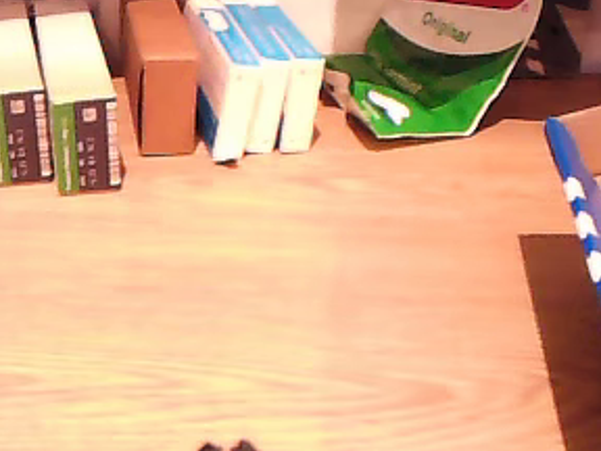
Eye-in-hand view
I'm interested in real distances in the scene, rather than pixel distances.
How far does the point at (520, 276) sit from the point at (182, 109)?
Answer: Around 18.9 centimeters, point to point.
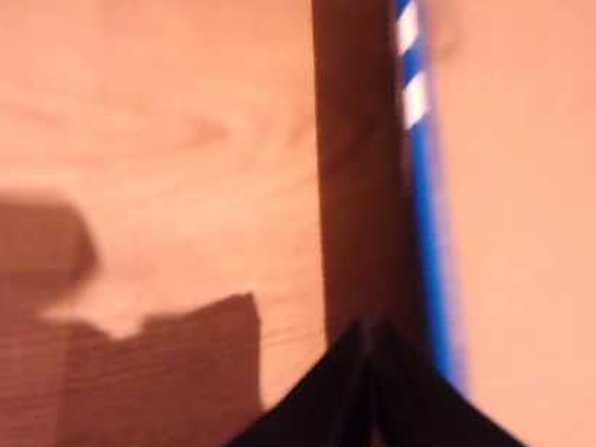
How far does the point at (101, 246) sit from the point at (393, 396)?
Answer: Around 11.7 centimeters, point to point.
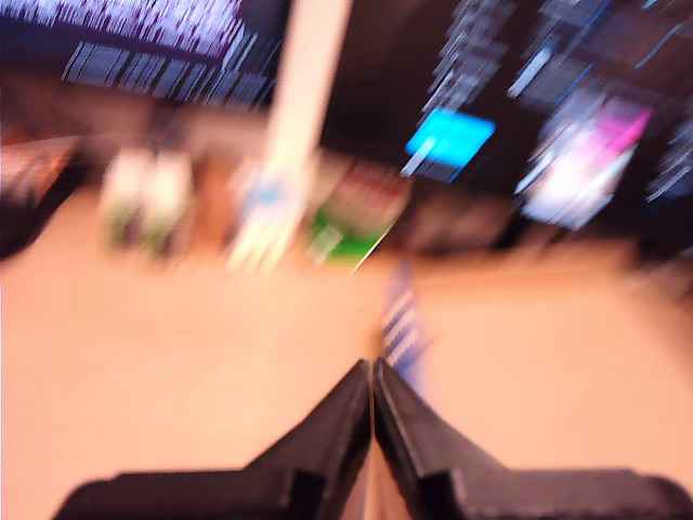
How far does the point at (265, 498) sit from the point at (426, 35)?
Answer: Around 48.4 centimeters, point to point.
